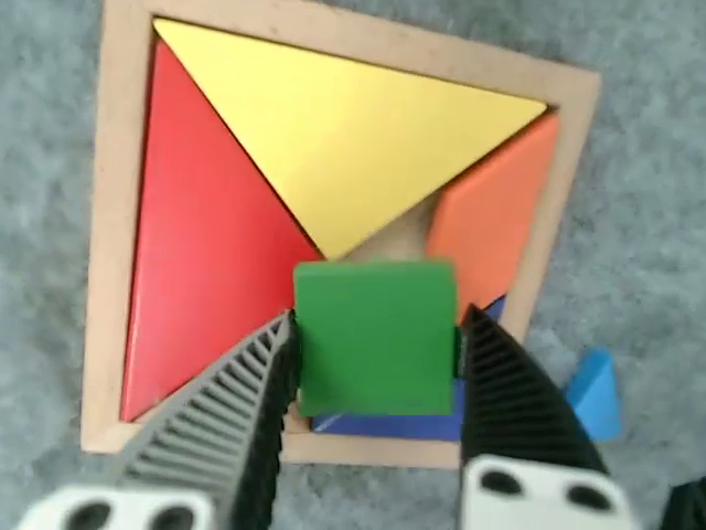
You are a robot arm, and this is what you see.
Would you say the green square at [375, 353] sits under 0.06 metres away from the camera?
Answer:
no
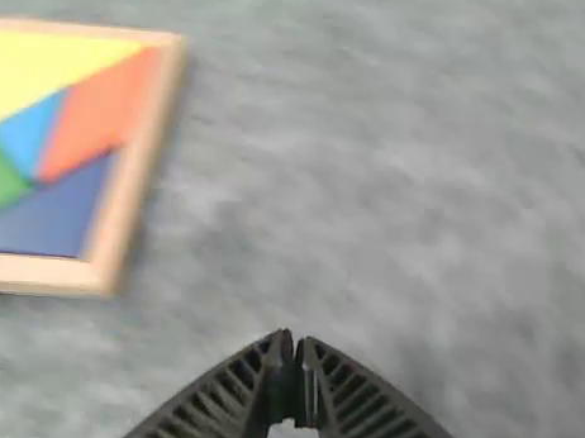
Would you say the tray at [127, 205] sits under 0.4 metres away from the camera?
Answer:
yes
